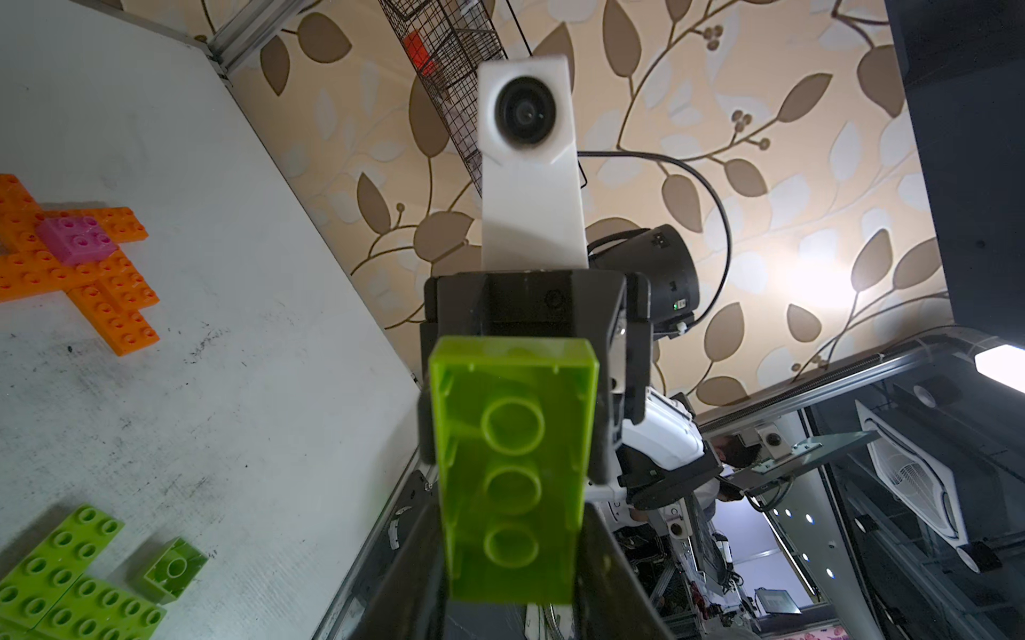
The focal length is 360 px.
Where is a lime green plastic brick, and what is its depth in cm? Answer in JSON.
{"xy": [510, 454], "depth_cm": 7.7}
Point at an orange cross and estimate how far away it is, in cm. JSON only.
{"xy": [104, 287], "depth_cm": 32.2}
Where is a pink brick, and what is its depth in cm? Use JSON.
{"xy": [87, 245], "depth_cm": 30.5}
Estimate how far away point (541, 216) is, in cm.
17.0
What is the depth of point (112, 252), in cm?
32.6
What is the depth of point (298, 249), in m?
0.581
